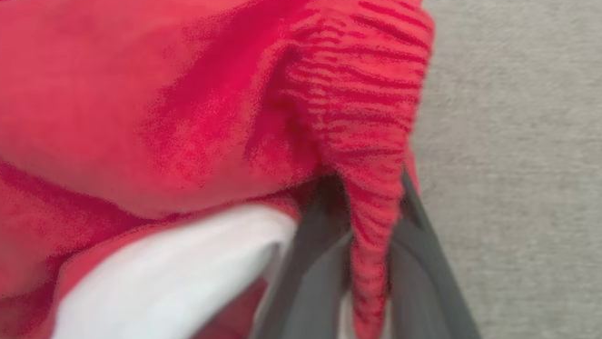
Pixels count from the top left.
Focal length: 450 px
The range from the camera to the point at (529, 37) is 17.9 cm.
The range from the camera to the point at (481, 185) is 13.7 cm.
The range from the camera to the point at (527, 236) is 12.6 cm.
The range from the camera to the point at (507, 109) is 15.4 cm.
